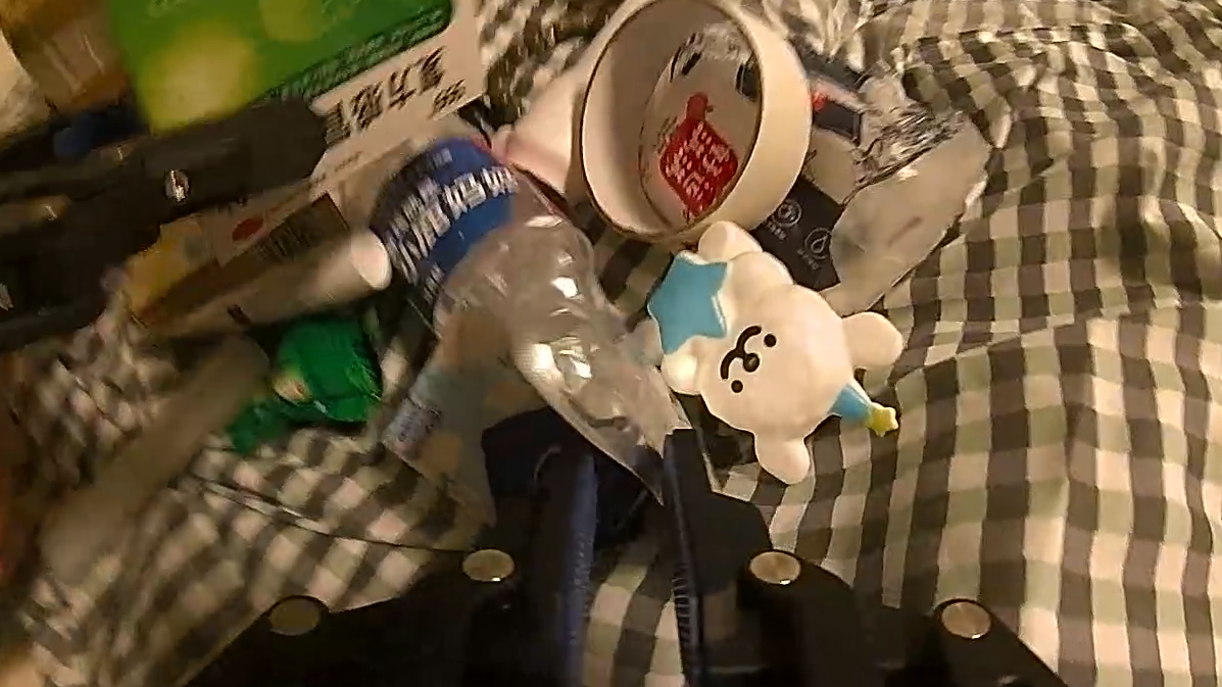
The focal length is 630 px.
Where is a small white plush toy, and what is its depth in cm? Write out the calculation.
Location: (750, 341)
Endpoints: (657, 288), (885, 431)
Size in the image = √((885 − 657)² + (431 − 288)²) = 269 px
Real size ≈ 7.7 cm
Distance = focal length × real size / size in the image = 630 × 7.7 / 269 = 18.0 cm
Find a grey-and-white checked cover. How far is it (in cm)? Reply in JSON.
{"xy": [1130, 383], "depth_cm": 11.7}
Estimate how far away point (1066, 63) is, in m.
0.196
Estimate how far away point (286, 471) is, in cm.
18.6
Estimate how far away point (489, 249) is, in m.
0.177
